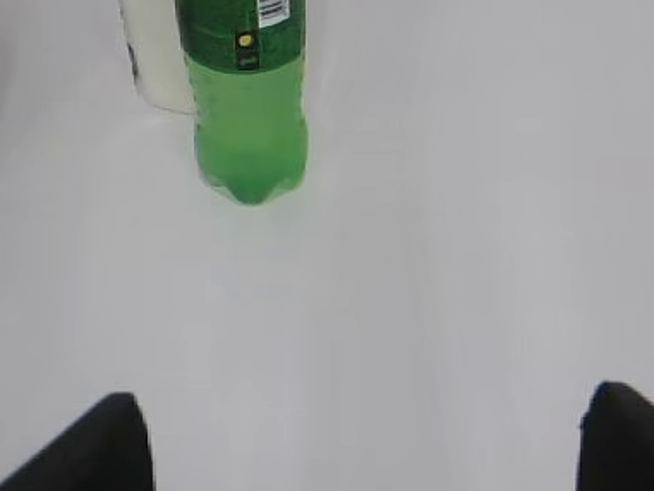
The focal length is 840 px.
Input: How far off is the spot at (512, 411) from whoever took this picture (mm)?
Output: 379
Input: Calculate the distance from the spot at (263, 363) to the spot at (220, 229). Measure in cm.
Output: 8.4
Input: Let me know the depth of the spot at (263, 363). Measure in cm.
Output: 39.5
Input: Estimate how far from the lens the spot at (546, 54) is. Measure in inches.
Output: 20.9
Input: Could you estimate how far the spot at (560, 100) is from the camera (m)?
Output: 0.505
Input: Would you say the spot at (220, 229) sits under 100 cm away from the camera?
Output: Yes.
